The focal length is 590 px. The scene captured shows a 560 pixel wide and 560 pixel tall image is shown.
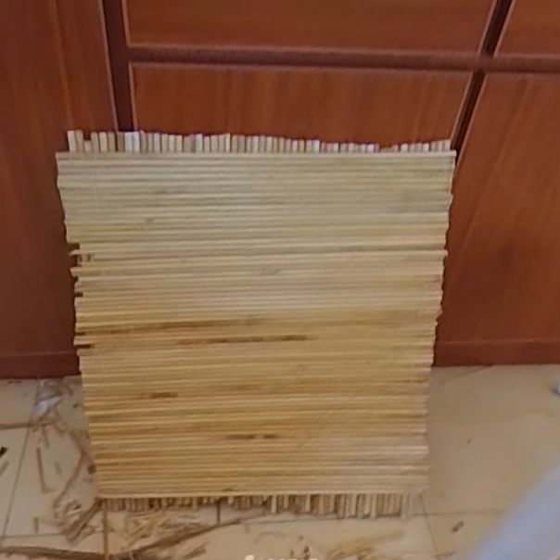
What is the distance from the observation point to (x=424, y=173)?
2.371 ft

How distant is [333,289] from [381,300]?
0.207 ft

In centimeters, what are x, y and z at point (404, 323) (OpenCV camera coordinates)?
(15.8, 5.6, 75.9)

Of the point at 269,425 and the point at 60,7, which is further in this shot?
the point at 269,425

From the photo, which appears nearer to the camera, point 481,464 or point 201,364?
point 201,364

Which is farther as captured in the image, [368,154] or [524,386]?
[524,386]

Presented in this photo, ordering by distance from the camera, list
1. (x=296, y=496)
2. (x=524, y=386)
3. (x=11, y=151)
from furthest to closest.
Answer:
(x=524, y=386), (x=296, y=496), (x=11, y=151)

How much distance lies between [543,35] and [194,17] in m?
0.374

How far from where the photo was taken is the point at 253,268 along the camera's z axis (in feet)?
2.375

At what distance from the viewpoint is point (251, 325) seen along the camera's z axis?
742mm

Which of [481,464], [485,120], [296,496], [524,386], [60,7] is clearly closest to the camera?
[60,7]

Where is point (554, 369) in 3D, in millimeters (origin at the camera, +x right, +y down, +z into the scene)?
(486, 159, 1058)

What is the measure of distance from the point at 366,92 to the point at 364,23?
0.072m

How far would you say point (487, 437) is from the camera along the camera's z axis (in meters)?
0.960

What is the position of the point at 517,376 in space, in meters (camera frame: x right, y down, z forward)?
(0.413, 0.170, 1.038)

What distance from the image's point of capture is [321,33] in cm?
63.6

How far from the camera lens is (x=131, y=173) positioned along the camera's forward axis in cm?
65.3

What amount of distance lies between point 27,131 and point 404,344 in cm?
51.1

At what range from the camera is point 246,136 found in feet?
2.244

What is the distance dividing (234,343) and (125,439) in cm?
19.4

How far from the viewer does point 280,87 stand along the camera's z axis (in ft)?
2.136

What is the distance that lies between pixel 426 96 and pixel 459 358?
1.601 feet

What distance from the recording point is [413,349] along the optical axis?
30.28 inches
